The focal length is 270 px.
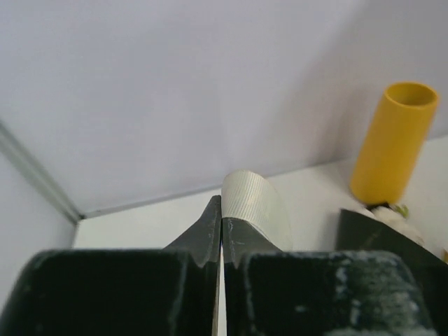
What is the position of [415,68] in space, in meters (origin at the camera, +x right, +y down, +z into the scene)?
(0.435, -0.230, 0.612)

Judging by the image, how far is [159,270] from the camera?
3.2 cm

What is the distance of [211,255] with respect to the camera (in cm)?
7.4

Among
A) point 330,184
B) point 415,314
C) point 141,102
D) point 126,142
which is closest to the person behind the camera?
point 415,314

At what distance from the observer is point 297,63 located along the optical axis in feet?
1.831

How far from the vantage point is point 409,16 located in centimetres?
53.0

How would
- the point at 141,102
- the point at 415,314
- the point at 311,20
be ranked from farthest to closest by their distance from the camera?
the point at 141,102, the point at 311,20, the point at 415,314

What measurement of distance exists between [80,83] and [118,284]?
0.581 meters

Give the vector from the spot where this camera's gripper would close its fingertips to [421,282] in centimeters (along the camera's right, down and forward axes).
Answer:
(31.2, 16.3, 27.4)

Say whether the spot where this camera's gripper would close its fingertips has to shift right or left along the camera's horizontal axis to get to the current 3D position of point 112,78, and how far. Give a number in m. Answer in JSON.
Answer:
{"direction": "left", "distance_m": 0.216}

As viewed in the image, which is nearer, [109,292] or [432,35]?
[109,292]

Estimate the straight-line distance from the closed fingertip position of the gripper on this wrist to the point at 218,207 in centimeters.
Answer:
2.5

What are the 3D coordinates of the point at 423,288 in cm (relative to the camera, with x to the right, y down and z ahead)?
(31.1, 18.9, 42.0)

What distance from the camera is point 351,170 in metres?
0.735

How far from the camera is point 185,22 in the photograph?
47.5 cm

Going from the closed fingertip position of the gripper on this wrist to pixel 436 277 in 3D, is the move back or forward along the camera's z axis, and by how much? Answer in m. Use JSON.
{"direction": "forward", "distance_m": 0.270}

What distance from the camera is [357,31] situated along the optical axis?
534 millimetres

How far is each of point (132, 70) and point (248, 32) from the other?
0.758 ft

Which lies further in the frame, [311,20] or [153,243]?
[153,243]

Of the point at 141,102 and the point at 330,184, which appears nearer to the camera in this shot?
the point at 141,102

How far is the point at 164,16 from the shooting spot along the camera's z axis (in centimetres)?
46.4

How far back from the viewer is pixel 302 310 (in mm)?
29

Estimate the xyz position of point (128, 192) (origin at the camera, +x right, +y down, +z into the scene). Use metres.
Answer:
(-0.261, 0.062, 0.727)

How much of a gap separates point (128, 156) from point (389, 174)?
58.6 centimetres

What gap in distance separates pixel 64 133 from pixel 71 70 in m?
0.148

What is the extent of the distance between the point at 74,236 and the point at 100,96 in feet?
1.321

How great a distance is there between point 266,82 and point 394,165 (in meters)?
0.312
